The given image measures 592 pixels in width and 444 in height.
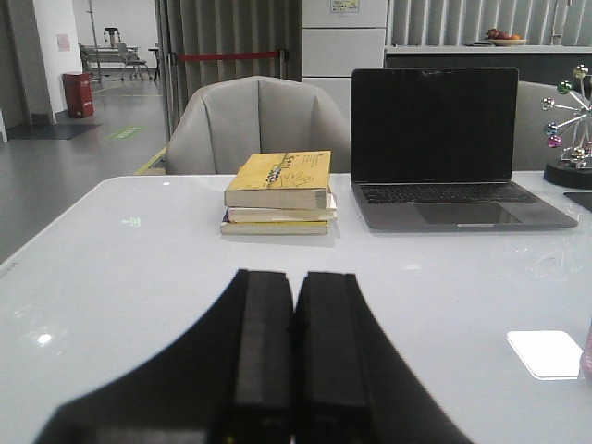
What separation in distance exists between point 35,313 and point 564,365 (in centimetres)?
50.0

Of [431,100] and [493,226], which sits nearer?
[493,226]

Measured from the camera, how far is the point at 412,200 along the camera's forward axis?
74.5cm

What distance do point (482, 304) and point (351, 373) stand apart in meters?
0.446

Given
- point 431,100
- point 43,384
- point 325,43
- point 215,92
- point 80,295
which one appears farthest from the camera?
point 325,43

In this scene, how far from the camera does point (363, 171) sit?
828 mm

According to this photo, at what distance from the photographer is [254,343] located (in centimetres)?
8.6

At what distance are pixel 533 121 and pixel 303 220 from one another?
28.92 inches

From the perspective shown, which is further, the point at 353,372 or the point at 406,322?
the point at 406,322

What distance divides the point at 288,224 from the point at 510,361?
33.0 centimetres

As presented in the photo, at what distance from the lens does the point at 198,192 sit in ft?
2.659

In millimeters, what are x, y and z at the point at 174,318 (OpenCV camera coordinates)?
(-122, 117, 454)

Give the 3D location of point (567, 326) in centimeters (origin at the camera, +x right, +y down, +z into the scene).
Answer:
(26.1, 12.0, 44.1)

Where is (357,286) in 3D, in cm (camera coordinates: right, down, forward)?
(1.5, 2.0, 10.9)

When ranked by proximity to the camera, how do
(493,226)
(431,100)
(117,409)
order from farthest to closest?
(431,100) > (493,226) > (117,409)

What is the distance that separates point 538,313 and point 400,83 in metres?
0.471

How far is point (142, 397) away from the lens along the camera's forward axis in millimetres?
65

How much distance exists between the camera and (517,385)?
36.7 cm

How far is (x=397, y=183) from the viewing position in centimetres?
82.3

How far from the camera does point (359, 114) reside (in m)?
0.808

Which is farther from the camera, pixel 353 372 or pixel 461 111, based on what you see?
pixel 461 111

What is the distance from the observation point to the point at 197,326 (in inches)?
3.49

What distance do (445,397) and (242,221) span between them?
1.196 ft
